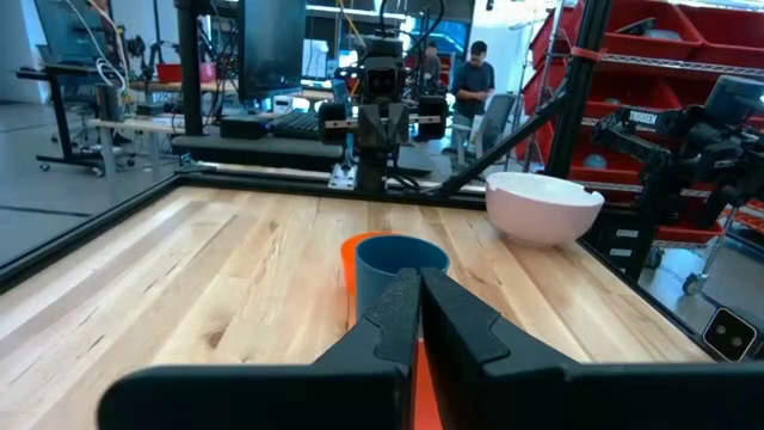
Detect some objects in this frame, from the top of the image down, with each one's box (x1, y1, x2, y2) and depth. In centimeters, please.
1. black monitor: [239, 0, 307, 100], 104.0 cm
2. black monitor: [36, 0, 110, 66], 318.7 cm
3. red storage bin: [678, 6, 764, 68], 215.5 cm
4. red storage bin: [530, 6, 580, 69], 247.8 cm
5. red storage bin: [522, 60, 567, 115], 262.3 cm
6. black standing desk: [17, 66, 103, 170], 321.2 cm
7. red storage bin: [585, 73, 682, 118], 222.3 cm
8. gray office chair: [452, 93, 517, 165], 357.8 cm
9. black standing desk: [172, 127, 437, 177], 104.5 cm
10. white bowl: [486, 172, 604, 246], 56.8 cm
11. orange cup: [340, 232, 395, 296], 47.1 cm
12. blue cup: [356, 235, 450, 318], 35.6 cm

